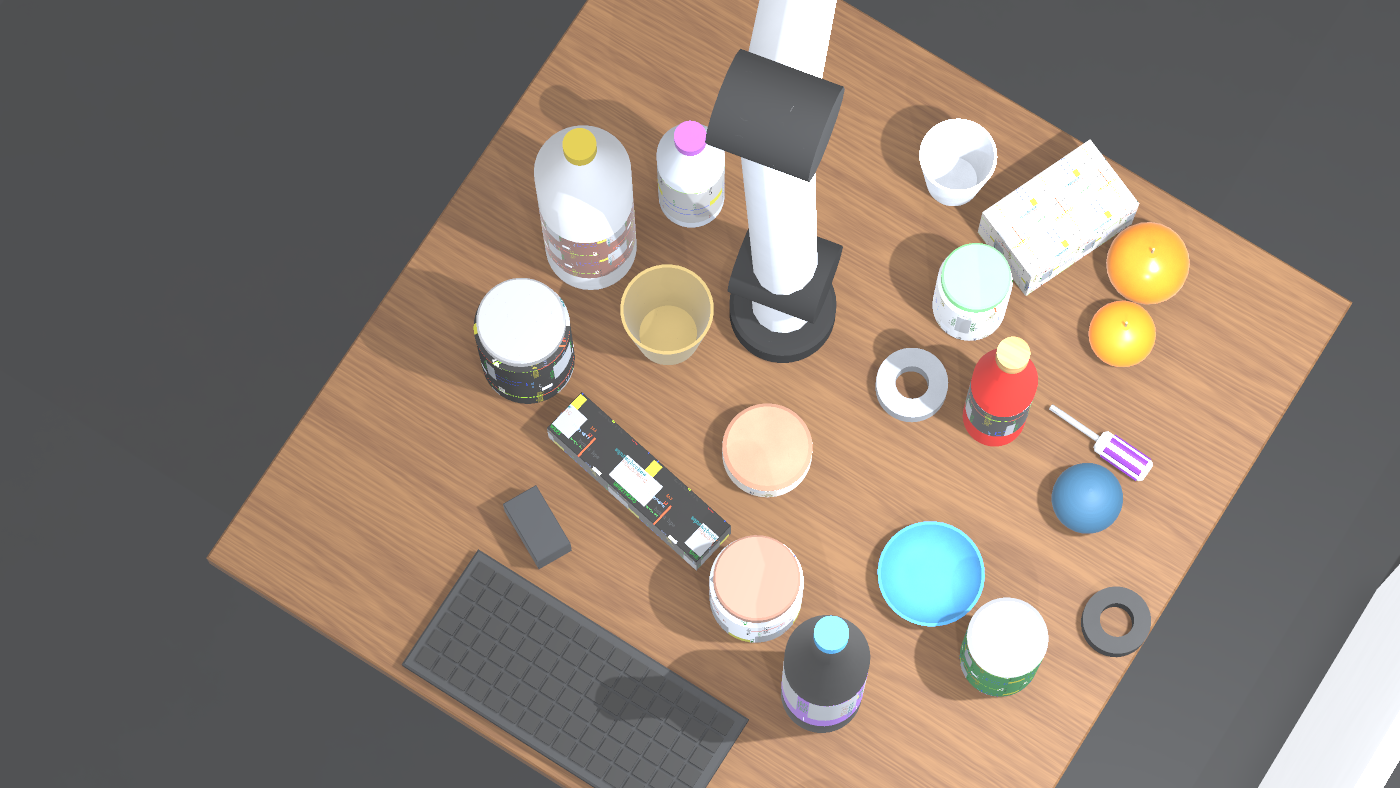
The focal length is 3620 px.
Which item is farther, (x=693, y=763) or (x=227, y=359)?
(x=227, y=359)

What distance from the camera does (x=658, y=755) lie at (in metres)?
3.346

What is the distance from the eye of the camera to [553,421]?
134.04 inches

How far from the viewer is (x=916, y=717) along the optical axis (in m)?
3.371

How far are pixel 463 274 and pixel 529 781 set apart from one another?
0.970 meters

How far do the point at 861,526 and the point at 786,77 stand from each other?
784 millimetres

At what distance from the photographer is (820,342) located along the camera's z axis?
135.26 inches

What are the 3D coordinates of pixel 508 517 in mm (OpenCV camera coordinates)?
(-181, 117, 3416)

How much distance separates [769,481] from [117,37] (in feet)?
4.777

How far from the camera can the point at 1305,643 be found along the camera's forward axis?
430.0 centimetres

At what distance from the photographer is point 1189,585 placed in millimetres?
4318

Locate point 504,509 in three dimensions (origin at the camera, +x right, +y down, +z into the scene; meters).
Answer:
(-0.184, 0.109, 3.409)

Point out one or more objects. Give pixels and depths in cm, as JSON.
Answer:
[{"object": "bottle", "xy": [824, 673], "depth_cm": 315.5}, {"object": "box", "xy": [639, 481], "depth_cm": 338.9}]

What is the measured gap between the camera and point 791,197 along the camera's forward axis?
2908mm

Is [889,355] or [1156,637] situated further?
[1156,637]

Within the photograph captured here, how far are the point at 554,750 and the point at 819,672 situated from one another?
12.61 inches

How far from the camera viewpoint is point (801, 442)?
3.401m
